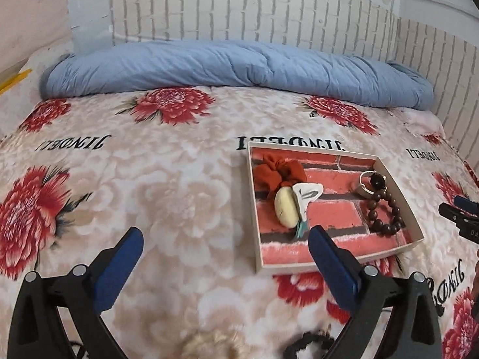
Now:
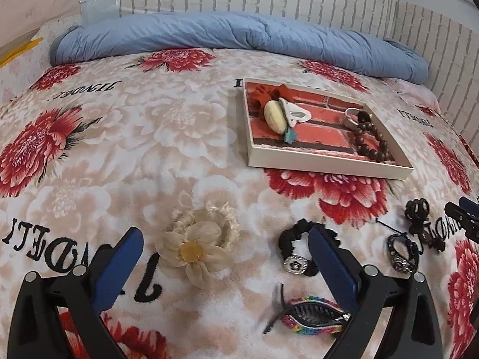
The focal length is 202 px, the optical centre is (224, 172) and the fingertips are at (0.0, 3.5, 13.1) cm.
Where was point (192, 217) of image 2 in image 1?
[201, 341]
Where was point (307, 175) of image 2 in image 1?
[317, 275]
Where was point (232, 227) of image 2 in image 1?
[240, 352]
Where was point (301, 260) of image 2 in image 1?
out of view
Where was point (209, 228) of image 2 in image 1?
out of view
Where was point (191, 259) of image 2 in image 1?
out of view
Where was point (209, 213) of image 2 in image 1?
[217, 342]
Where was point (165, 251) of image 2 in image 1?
out of view
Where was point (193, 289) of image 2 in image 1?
out of view
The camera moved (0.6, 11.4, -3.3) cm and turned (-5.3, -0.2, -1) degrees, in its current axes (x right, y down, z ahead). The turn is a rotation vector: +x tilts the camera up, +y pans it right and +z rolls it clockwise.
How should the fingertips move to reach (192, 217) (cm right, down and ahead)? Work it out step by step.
Same point in image 1: (201, 341)
Lens distortion: too large to triangulate
Estimated depth: about 20.3 cm
Right of the camera = (x - centre x) * depth / focal length = (192 - 224) * 20.3 / 202 = -3.2 cm
Down from the camera = (y - centre y) * depth / focal length = (217 - 172) * 20.3 / 202 = 4.5 cm
Offset = (right, down, depth) - fingertips = (-3.2, 4.5, 20.3) - (0.0, 3.5, 13.1) = (-3.2, 1.0, 7.2) cm
Is that point where the fingertips would close? no
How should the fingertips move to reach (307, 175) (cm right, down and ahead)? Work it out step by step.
Same point in image 1: (317, 275)
Lens distortion: too large to triangulate
Estimated depth: about 27.0 cm
Right of the camera: about 11.8 cm
Down from the camera: about 0.5 cm
Offset = (right, down, depth) - fingertips = (11.8, 0.5, 27.0) - (0.0, 3.5, 13.1) = (11.8, -3.0, 13.9) cm
Is that point where the fingertips would close? no
